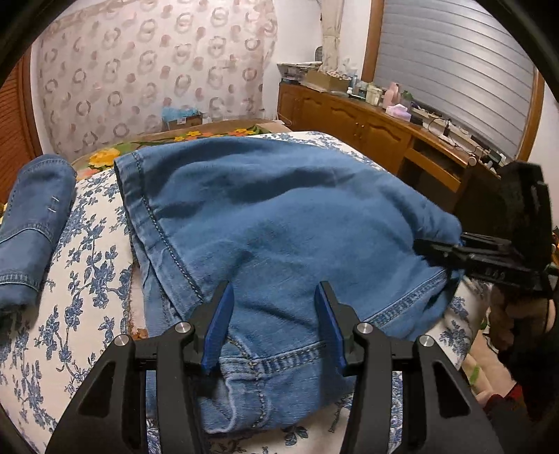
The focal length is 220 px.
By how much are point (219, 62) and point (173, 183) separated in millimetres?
1977

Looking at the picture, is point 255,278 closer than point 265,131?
Yes

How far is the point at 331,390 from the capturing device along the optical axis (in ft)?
0.290

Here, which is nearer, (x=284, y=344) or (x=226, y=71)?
(x=284, y=344)

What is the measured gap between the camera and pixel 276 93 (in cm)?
185.2

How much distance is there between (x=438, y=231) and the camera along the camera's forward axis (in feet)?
0.567

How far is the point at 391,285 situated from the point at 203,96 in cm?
204.1

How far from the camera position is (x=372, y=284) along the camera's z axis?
0.134m

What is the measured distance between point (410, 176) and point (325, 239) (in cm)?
140.7

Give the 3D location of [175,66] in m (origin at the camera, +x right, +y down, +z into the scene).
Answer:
(-0.825, -1.411, 1.267)

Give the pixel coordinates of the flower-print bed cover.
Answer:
(87, 262)

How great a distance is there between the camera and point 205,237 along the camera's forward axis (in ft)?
0.420

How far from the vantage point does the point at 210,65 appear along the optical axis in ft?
4.597

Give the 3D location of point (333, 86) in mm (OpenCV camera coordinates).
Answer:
(479, -1168, 1375)

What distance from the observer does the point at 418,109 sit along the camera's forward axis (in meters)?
1.087

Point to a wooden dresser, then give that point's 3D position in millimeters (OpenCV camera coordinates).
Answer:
(367, 126), at (612, -702, 1186)

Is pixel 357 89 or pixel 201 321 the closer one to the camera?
pixel 201 321

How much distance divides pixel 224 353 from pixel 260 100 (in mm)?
2208

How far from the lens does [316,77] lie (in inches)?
56.63
